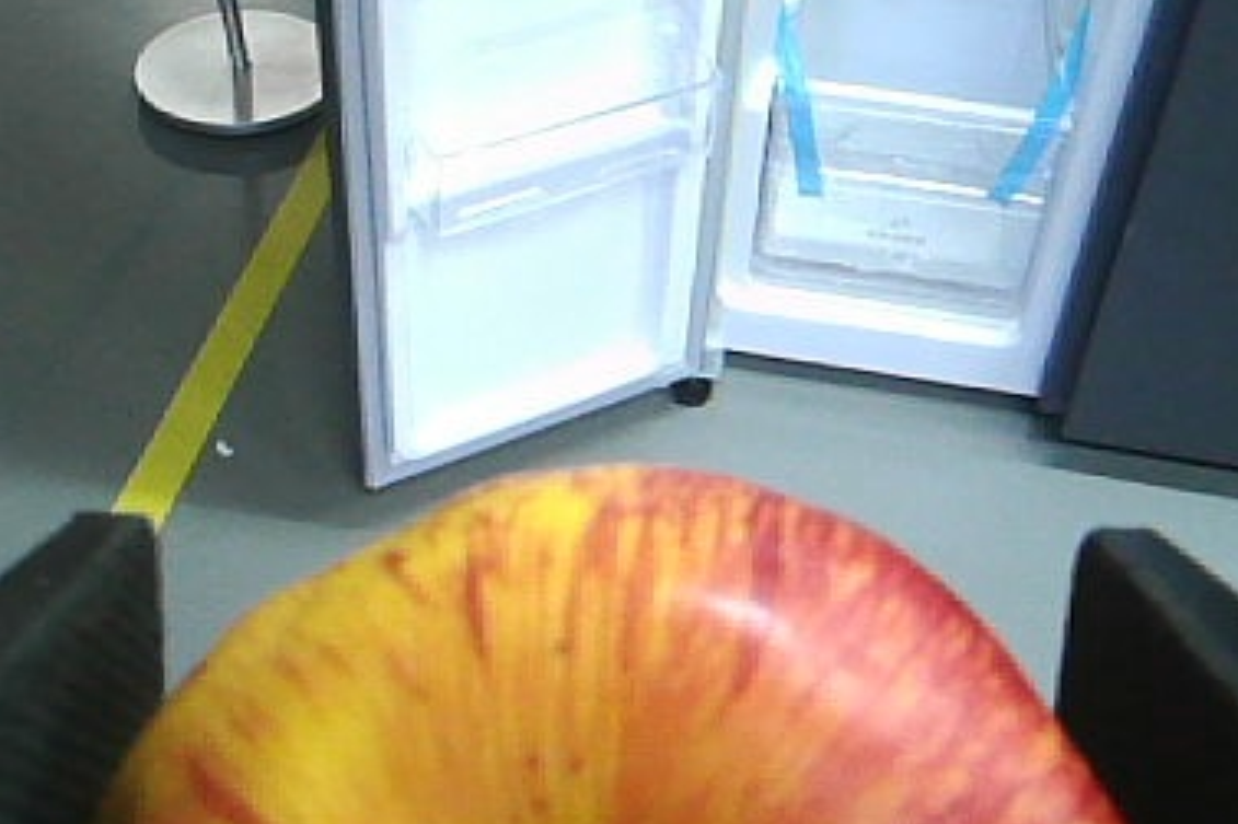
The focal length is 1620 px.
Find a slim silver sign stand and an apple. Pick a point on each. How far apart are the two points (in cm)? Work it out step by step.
Slim silver sign stand: pixel (228, 70), depth ≈ 216.7 cm
Apple: pixel (622, 769), depth ≈ 9.0 cm
Difference across the image ≈ 58.4 cm
Depth difference = 216.7 − 9.0 = 207.7 cm
Straight-line distance = √(difference across the image² + depth difference²) = √(58.4² + 207.7²) = 215.8 cm
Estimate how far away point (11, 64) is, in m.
2.223
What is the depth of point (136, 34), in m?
2.293
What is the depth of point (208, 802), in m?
0.092
